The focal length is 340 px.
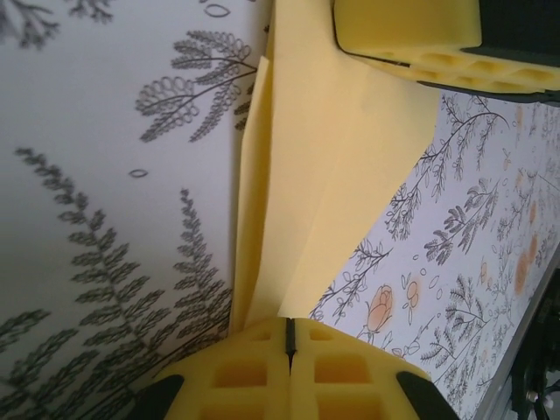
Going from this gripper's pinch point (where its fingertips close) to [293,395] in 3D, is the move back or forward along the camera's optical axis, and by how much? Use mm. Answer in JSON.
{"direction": "back", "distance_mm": 37}

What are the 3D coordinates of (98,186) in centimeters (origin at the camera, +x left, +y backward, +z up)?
(3.3, -6.1, 0.4)

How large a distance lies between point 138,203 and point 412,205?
4.48 inches

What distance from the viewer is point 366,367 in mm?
67

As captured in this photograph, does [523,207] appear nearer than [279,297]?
No

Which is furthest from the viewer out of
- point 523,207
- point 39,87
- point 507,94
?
point 523,207

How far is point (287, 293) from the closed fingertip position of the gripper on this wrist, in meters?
0.011

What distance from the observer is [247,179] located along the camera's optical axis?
0.274 ft

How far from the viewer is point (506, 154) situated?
22.9 centimetres

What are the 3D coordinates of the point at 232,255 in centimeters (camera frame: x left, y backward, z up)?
(1.2, -8.3, -1.1)

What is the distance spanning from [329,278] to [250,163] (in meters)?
0.047

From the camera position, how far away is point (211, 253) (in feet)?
0.259

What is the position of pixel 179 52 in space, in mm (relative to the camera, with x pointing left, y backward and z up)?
(21, -69, 32)

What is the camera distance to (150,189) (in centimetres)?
6.8

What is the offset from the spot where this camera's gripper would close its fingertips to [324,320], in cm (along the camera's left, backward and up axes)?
(-1.2, -1.7, -0.1)

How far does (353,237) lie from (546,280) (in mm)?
391

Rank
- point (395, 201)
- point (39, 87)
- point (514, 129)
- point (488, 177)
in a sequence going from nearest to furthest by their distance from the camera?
point (39, 87) < point (395, 201) < point (488, 177) < point (514, 129)

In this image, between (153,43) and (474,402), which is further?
(474,402)

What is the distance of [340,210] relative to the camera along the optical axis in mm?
108

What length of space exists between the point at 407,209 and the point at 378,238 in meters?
0.023

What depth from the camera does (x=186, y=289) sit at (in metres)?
0.076

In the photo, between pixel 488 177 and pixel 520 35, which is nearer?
pixel 520 35

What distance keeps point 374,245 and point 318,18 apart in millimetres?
78

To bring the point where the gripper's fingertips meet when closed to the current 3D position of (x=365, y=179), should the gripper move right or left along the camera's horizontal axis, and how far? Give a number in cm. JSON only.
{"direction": "right", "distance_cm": 2.6}

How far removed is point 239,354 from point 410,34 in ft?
0.275

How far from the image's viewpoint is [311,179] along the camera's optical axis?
97mm

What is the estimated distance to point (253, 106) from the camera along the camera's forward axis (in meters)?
0.083
